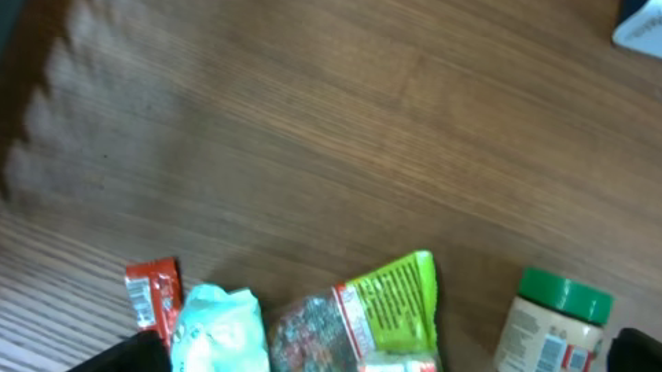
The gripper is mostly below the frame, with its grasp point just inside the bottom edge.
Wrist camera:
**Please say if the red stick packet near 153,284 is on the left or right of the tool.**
From what I can see, left.

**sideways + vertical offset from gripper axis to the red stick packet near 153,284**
Go 16.6 cm left and 11.9 cm down.

